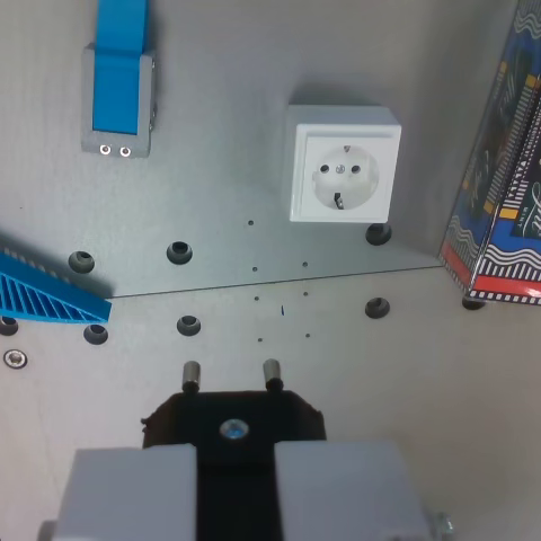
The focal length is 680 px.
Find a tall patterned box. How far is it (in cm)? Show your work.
Position in the image: (523, 169)
Opposite edges: (508, 37), (508, 301)
Apparent size = 301 − 37 = 264 px
Physical size ≈ 16.2 cm
Depth = focal length × physical size / apparent size = 680 × 16.2 / 264 = 41.7 cm
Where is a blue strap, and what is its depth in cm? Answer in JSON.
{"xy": [120, 96], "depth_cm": 39.3}
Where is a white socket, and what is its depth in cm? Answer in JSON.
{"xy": [344, 165], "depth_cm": 41.9}
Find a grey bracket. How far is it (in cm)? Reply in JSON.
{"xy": [115, 142], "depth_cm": 40.6}
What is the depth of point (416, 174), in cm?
45.8
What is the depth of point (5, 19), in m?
0.41
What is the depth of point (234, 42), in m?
0.42
